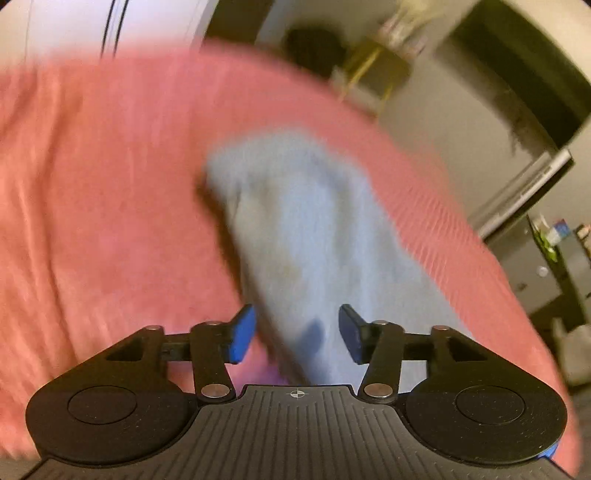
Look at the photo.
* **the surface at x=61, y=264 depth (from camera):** 152 mm.
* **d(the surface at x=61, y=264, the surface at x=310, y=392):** 204 mm.
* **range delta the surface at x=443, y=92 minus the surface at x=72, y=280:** 1234 mm.
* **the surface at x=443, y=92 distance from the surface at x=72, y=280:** 1945 mm.
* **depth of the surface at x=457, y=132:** 1446 mm.
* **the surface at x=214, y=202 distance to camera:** 251 mm.
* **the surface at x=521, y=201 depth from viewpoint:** 1121 mm.
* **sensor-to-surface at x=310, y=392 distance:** 62 mm.
